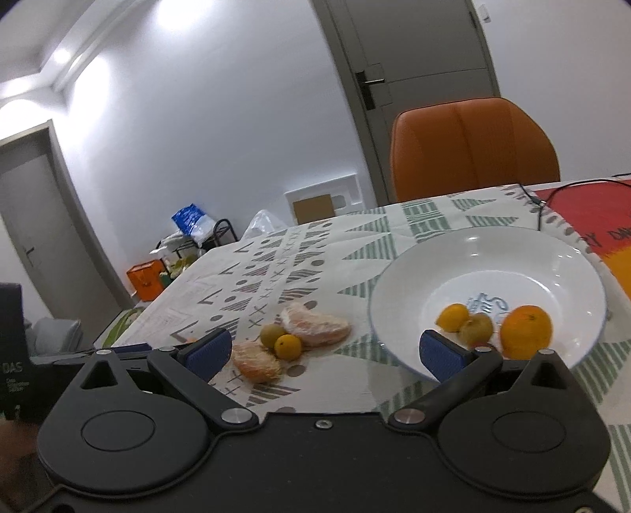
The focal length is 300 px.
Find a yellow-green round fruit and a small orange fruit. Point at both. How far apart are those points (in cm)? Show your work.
Yellow-green round fruit: at (270, 332), depth ≈ 28.6 cm
Small orange fruit: at (527, 328), depth ≈ 16.3 cm
Gap across the image ≈ 19.4 cm
Depth gap = 28.6 - 16.3 = 12.3 cm
Distance = √(gap across the image² + depth gap²) = √(19.4² + 12.3²) = 23.0 cm
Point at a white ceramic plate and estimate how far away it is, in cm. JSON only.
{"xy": [493, 269], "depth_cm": 26.7}
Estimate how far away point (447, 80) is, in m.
1.317
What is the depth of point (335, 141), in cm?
162.6
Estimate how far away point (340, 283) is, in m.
0.348
